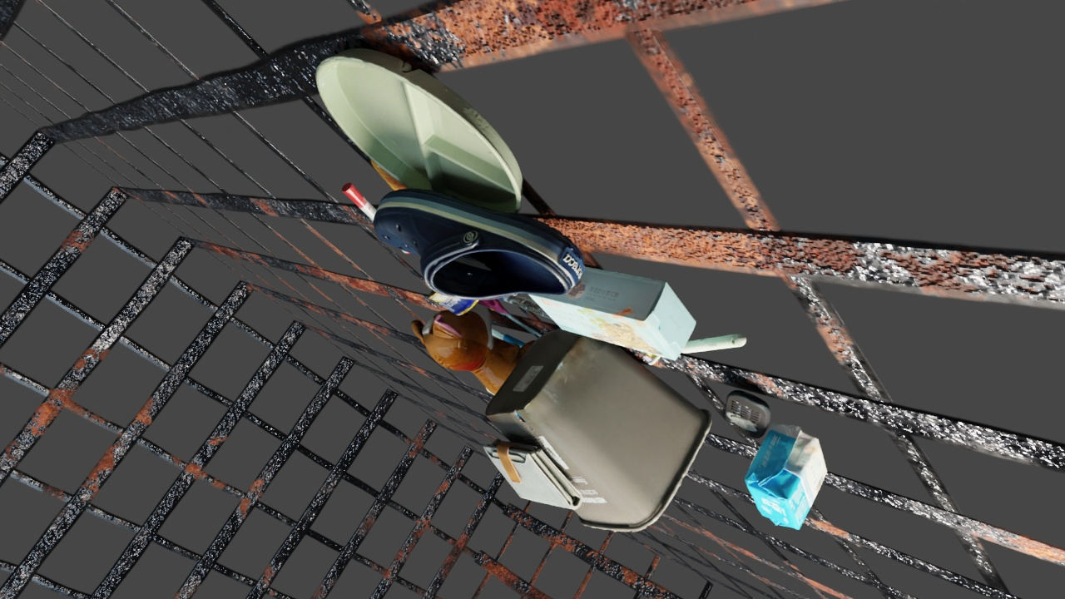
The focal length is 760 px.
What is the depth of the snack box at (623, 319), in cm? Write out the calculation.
Edges: (530, 295), (690, 339)
True size ≈ 17.6 cm
Size in pixels = √((690 - 530)² + (339 - 295)²) = 166 px
Distance from the camera = focal length × true size / size in pixels = 760 × 17.6 / 166 = 80.6 cm
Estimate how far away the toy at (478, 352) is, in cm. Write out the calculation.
Edges: (414, 319), (510, 374)
True size ≈ 17.0 cm
Size in pixels = √((510 - 414)² + (374 - 319)²) = 111 px
Distance from the camera = focal length × true size / size in pixels = 760 × 17.0 / 111 = 116.4 cm
